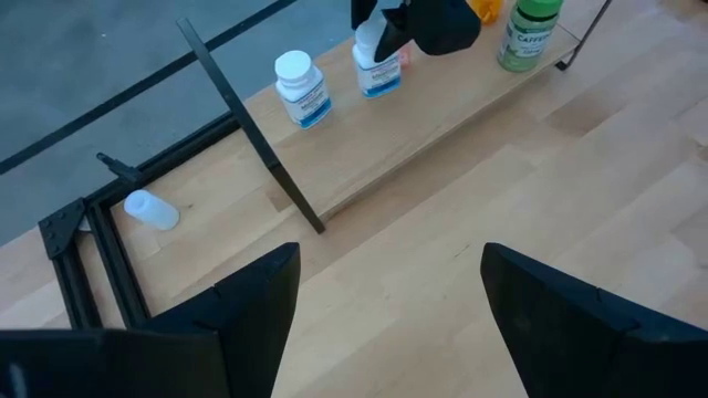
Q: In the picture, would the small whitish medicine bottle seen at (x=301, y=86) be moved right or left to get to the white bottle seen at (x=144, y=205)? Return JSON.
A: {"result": "left"}
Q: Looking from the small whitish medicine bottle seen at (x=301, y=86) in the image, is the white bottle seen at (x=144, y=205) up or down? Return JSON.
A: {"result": "down"}
